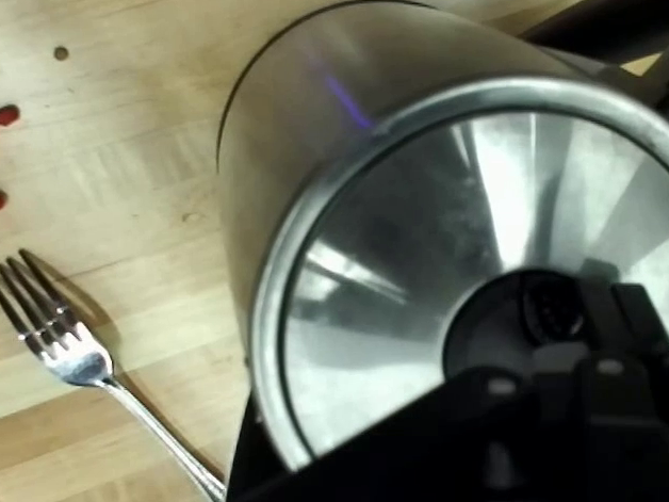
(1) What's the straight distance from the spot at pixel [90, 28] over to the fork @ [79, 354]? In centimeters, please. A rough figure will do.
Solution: Roughly 15 centimeters in a straight line.
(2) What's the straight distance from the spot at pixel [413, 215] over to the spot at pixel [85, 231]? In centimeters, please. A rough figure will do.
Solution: Roughly 25 centimeters in a straight line.
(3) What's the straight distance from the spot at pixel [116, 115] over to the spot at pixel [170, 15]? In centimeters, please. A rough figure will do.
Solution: Roughly 5 centimeters in a straight line.
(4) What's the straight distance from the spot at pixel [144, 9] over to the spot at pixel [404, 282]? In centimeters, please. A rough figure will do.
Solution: Roughly 24 centimeters in a straight line.
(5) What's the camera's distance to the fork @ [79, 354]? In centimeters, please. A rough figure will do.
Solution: I'd say 39 centimeters.
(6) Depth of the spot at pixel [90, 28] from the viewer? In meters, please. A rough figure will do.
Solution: Close to 0.35 meters.
